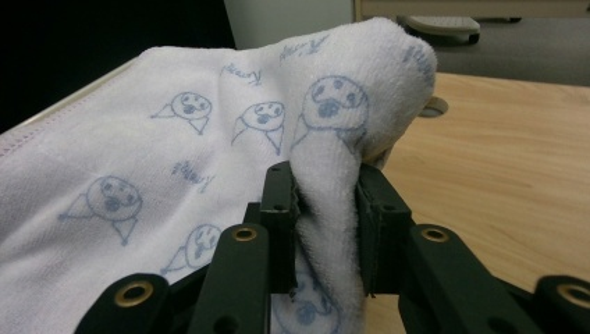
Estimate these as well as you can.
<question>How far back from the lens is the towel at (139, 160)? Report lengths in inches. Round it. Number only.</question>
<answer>5</answer>
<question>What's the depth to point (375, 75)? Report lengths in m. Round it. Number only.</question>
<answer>0.09</answer>
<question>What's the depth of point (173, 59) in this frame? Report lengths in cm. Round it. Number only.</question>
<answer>17</answer>
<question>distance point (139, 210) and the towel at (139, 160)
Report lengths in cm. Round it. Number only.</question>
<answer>2</answer>
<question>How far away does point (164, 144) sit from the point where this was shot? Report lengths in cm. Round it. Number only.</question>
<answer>13</answer>
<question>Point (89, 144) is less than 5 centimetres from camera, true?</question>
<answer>No.</answer>
